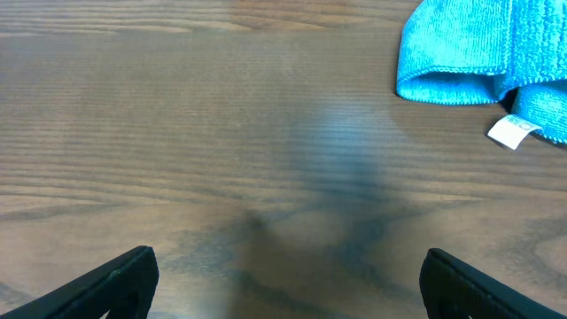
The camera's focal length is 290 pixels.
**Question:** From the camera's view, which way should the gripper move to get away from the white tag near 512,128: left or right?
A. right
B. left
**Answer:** B.

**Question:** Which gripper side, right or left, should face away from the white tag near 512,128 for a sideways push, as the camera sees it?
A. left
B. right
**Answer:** A.

